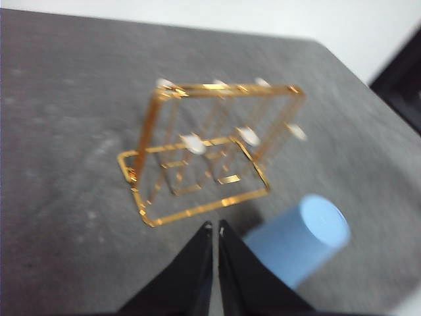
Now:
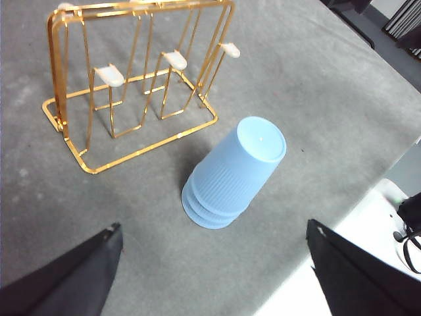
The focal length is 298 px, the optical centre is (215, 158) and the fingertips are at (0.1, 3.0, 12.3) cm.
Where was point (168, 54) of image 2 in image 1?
[242, 130]
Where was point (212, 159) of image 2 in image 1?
[270, 232]
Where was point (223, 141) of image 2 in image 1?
[281, 215]
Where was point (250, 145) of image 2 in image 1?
[315, 227]
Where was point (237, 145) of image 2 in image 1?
[300, 223]
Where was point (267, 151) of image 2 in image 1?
[330, 235]
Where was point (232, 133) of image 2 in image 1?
[294, 211]
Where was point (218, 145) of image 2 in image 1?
[275, 218]
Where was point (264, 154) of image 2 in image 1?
[327, 237]
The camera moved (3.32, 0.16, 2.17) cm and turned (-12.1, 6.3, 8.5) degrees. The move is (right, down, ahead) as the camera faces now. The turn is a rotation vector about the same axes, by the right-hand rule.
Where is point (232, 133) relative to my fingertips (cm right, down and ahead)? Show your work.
Match in image 1: (294, 211)
Lens distortion: small
With the camera's turn undone = (294, 211) rotated by (12.1, -6.3, -8.5) degrees = (261, 138)
Disparity in x = 261 - 232 = 29 px
Pixels from centre = 261 - 215 = 46 px
Depth = (focal length * move right - pixels from centre * move ahead) / disparity = (298 * 3.32 - 46 * 2.17) / 29 = (989.36 - 99.82) / 29 = 889.54 / 29 = 30.7 cm
Right of the camera = (x - centre x) * depth / focal length = (232 - 215) * 30.7 / 298 = 1.8 cm
Down from the camera = (y - centre y) * depth / focal length = (133 - 158) * 30.7 / 298 = -2.6 cm
From the fingertips = (right, down, depth) - fingertips = (1.8, -2.6, 30.7) - (0.1, 3.0, 12.3) = (1.7, -5.6, 18.4) cm
If I closed now, would that point be between the fingertips? no
